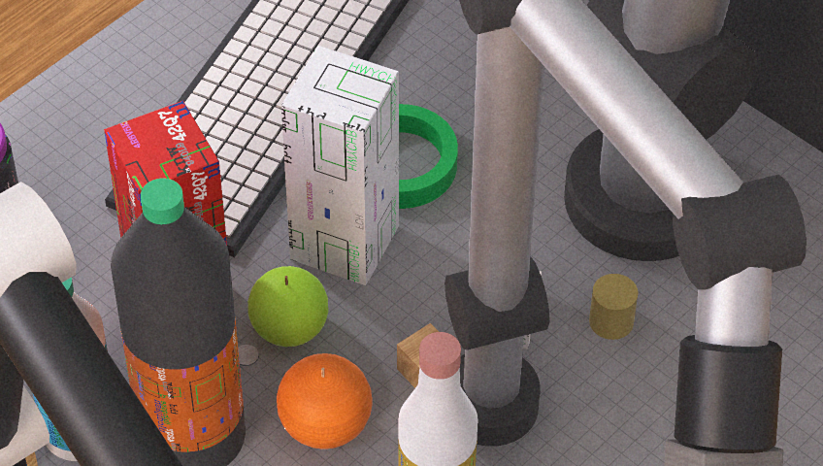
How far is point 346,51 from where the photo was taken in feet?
6.885

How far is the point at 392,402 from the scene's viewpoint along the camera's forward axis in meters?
1.877

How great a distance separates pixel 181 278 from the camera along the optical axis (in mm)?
1639

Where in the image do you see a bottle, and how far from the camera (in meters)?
(438, 410), 1.661 meters

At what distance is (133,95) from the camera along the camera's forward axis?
2.086m

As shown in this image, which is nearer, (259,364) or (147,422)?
(147,422)

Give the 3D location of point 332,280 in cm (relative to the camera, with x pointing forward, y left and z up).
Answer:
(195.5, 6.9, -4.1)

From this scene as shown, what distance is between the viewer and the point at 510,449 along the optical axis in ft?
6.067

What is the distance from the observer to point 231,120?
6.710ft

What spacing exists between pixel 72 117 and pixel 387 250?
32.8cm

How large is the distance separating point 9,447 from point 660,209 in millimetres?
640

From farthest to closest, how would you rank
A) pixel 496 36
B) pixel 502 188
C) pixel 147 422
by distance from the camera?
pixel 502 188 → pixel 496 36 → pixel 147 422

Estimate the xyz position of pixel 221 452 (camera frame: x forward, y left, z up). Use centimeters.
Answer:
(181.8, 15.3, -17.7)

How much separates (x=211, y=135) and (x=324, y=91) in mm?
248

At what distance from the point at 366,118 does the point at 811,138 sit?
1.543 feet

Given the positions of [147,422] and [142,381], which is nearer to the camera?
[147,422]

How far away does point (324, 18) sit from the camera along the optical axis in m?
2.125

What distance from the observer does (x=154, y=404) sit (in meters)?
1.753
